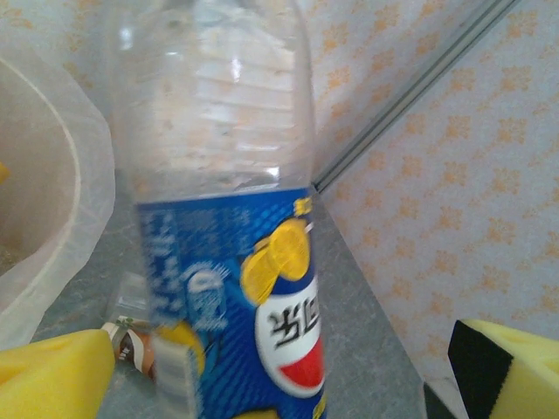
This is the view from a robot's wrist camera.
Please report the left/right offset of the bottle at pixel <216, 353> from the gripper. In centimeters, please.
left by 1.7 centimeters
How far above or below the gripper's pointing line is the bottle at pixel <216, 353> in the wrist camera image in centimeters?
down by 0.2 centimeters
